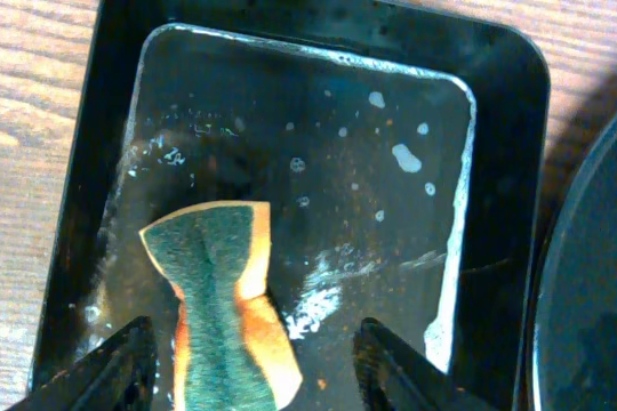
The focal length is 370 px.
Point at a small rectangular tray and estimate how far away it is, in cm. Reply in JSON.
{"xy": [322, 167], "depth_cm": 18.4}
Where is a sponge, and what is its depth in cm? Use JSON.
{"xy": [208, 241], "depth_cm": 14.6}
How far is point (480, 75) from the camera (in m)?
0.182
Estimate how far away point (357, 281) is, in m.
0.182
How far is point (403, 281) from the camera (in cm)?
18.4
